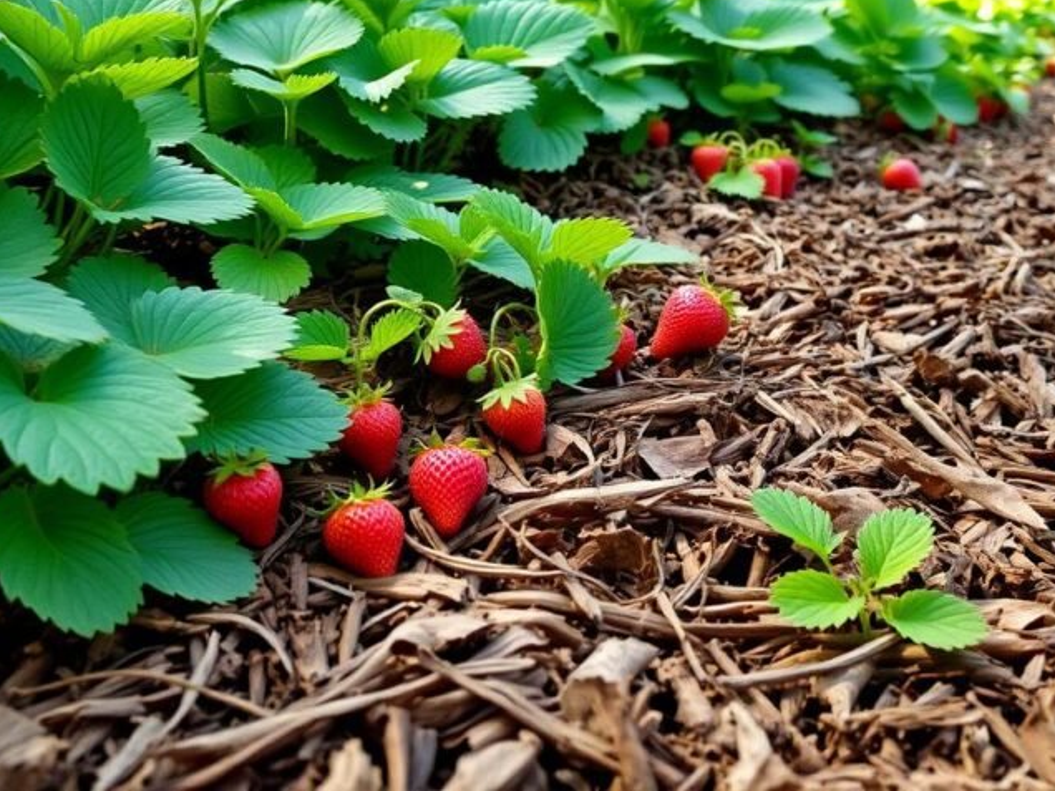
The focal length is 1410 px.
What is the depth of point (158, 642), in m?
0.495
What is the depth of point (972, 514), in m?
0.601
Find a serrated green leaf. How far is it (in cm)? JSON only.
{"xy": [80, 413], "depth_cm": 46.9}
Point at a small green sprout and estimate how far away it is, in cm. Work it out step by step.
Pixel: (873, 576)
Opposite edges: (750, 506), (986, 635)
Size in the image = √((986 - 750)² + (635 - 506)²) = 269 px
Real size ≈ 9.6 cm
Depth = focal length × real size / size in the image = 1410 × 9.6 / 269 = 50.3 cm
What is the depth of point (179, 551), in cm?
51.5
